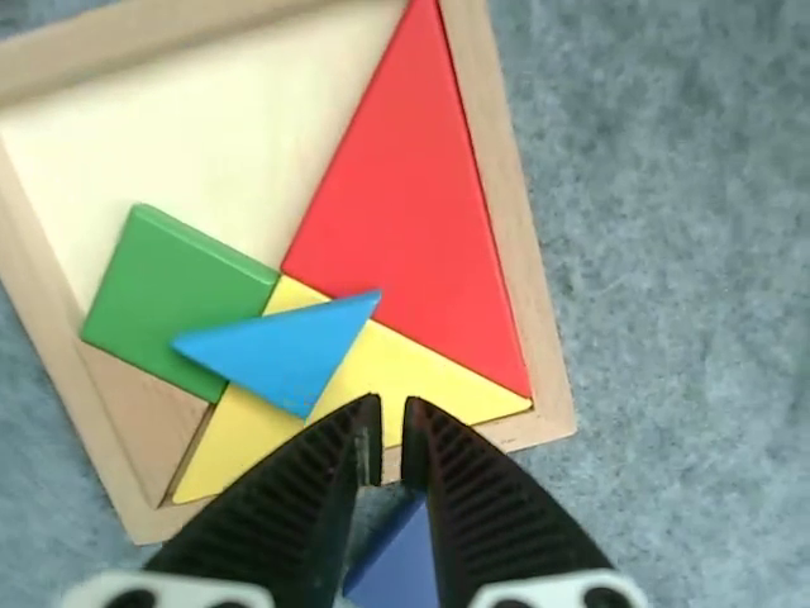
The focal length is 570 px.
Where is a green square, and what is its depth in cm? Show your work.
Position in the image: (165, 298)
Endpoints: (142, 369), (208, 237)
Apparent size = sqrt((208 - 142)^2 + (369 - 237)^2) = 148 px
True size: about 3.6 cm
Distance from the camera = focal length * true size / apparent size = 570 * 3.6 / 148 = 13.9 cm
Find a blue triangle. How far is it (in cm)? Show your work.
Position in the image: (285, 350)
Endpoints: (275, 314), (299, 417)
Apparent size = sqrt((299 - 275)^2 + (417 - 314)^2) = 106 px
True size: about 2.5 cm
Distance from the camera = focal length * true size / apparent size = 570 * 2.5 / 106 = 13.4 cm
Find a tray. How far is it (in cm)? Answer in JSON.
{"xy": [500, 217], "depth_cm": 12.9}
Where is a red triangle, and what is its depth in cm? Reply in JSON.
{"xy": [406, 217], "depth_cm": 12.7}
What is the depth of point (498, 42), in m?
0.13
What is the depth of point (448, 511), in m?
0.09
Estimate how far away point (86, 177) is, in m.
0.13
